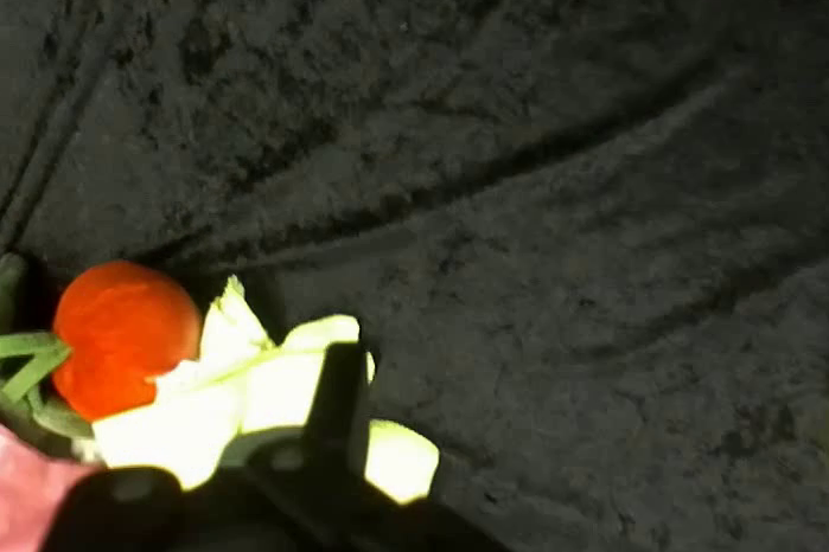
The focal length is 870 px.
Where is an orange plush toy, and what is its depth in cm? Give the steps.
Pixel: (128, 315)
Opposite edges: (59, 393), (174, 281)
Apparent size = √((174 − 59)² + (393 − 281)²) = 161 px
True size ≈ 7.7 cm
Distance = focal length × true size / apparent size = 870 × 7.7 / 161 = 41.6 cm
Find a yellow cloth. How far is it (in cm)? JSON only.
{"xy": [238, 392], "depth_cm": 43.4}
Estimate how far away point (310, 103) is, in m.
0.418
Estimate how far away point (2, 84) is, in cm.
44.0
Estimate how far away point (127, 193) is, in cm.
45.1
